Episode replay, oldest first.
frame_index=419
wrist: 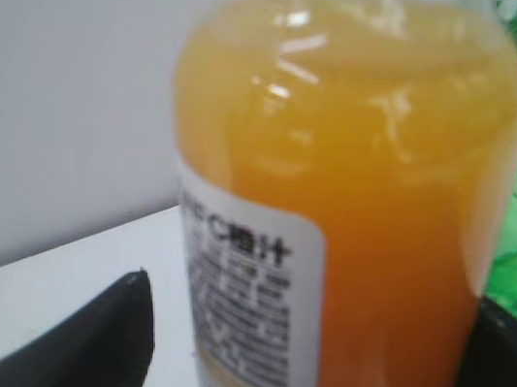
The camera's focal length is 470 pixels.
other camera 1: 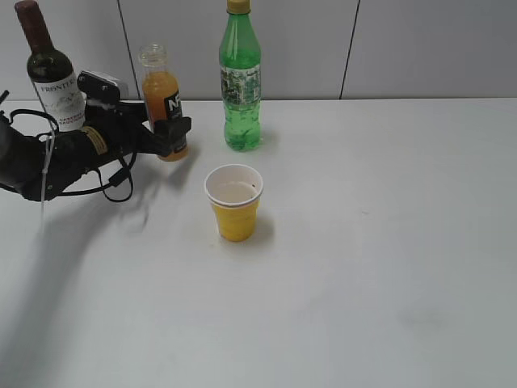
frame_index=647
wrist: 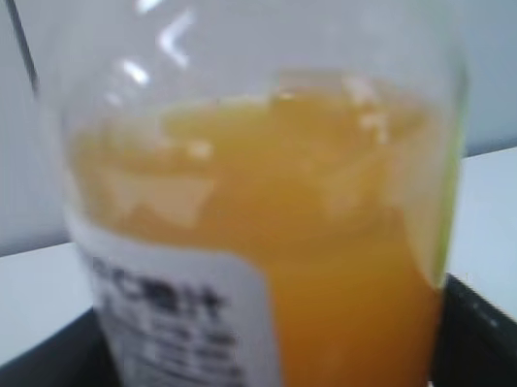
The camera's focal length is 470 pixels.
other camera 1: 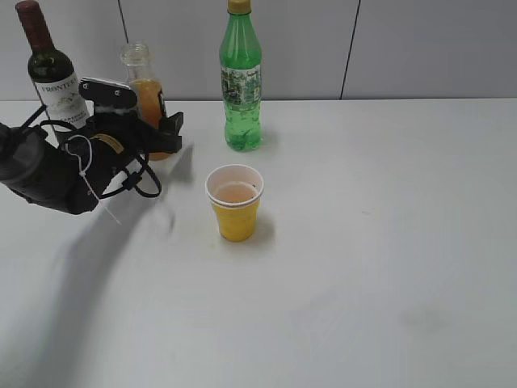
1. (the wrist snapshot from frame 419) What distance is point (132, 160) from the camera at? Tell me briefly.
Maybe 23.2 cm.
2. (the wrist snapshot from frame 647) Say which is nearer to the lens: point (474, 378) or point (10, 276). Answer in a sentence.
That's point (474, 378).
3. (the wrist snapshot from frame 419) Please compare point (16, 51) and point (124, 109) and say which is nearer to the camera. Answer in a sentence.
Point (16, 51) is closer.
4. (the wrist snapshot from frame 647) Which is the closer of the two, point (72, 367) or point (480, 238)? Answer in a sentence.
Pretty sure it's point (72, 367).
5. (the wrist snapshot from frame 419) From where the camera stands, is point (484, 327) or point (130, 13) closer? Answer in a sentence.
That's point (484, 327).
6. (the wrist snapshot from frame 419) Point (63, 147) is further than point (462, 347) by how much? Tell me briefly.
11.0 cm behind.
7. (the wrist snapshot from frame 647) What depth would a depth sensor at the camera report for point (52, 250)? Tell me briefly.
Roughly 18.6 cm from the viewpoint.
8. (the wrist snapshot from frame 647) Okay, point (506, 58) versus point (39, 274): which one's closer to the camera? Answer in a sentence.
The nearer one is point (39, 274).
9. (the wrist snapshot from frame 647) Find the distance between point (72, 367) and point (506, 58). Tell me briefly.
Around 25.7 cm, point to point.
